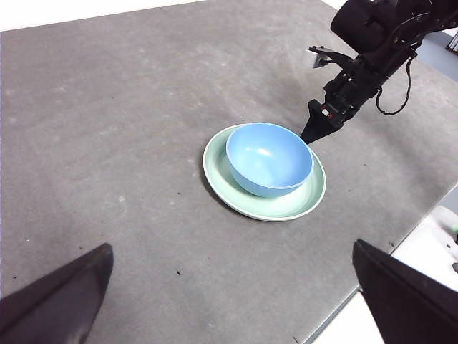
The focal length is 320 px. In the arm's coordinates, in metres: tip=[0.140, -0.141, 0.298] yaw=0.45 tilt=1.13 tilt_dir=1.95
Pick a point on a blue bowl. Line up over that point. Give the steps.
Blue bowl: at (270, 160)
Spot straight below the gripper: below the picture
Gap right in the picture: about 0.100 m
Gap up in the picture: about 0.326 m
Picture right, in the arm's axes = (cos(yaw), sin(yaw)) = (cos(0.45), sin(0.45)) = (0.900, 0.435)
Picture up, in the arm's axes = (-sin(yaw), cos(yaw)) = (-0.435, 0.900)
Move = gap right * picture right + gap up * picture up = 0.100 * (0.900, 0.435) + 0.326 * (-0.435, 0.900) = (-0.052, 0.337) m
Goal = tip + move = (0.140, -0.141) + (-0.052, 0.337) = (0.088, 0.196) m
Distance to move = sqrt((-0.052)^2 + 0.337^2) = 0.341 m
Lined up before moving (within 0.02 m)? 0.341 >= 0.02, so no
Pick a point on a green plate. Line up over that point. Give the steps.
Green plate: at (298, 203)
Spot straight below the gripper: below the picture
Gap right in the picture: about 0.141 m
Gap up in the picture: about 0.252 m
Picture right, in the arm's axes = (cos(yaw), sin(yaw)) = (cos(0.45), sin(0.45)) = (0.900, 0.435)
Picture up, in the arm's axes = (-sin(yaw), cos(yaw)) = (-0.435, 0.900)
Move = gap right * picture right + gap up * picture up = 0.141 * (0.900, 0.435) + 0.252 * (-0.435, 0.900) = (0.017, 0.288) m
Goal = tip + move = (0.140, -0.141) + (0.017, 0.288) = (0.157, 0.147) m
Distance to move = sqrt(0.017^2 + 0.288^2) = 0.289 m
Lined up before moving (within 0.02 m)? 0.289 >= 0.02, so no
